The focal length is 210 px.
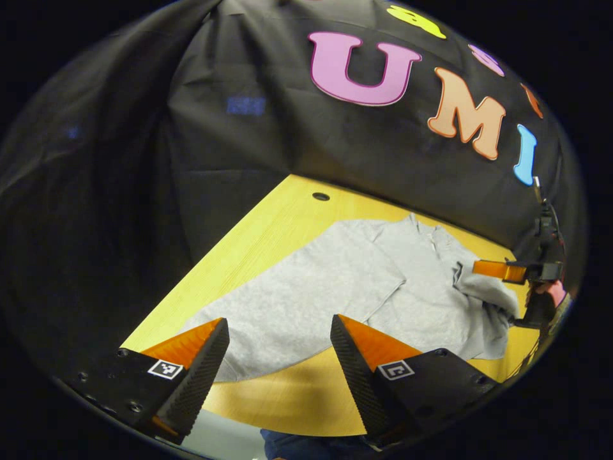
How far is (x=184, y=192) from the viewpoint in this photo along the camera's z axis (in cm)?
58.2

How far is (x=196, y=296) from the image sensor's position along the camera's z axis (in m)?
0.244

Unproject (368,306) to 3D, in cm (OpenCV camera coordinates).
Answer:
(9.5, 12.8, 27.6)

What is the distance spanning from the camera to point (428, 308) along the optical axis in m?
0.291

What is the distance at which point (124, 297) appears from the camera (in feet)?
1.282

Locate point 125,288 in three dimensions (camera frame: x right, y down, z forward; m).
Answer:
(-0.522, 0.194, 0.398)

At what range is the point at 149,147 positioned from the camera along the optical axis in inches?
15.25

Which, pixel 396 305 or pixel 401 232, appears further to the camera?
pixel 401 232

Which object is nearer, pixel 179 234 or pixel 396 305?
pixel 396 305

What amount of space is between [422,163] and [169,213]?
834 mm

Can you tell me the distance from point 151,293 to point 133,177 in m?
0.442

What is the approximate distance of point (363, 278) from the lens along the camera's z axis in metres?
0.327

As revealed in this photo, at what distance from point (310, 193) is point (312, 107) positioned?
307 mm

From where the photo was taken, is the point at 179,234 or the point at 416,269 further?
the point at 179,234

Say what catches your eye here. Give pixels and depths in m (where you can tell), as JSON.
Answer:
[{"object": "person", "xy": [307, 446]}, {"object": "table", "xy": [269, 223], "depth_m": 0.434}]

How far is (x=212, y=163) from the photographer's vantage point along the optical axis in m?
0.570

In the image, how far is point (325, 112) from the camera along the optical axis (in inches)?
20.27

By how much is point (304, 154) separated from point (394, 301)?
0.548m
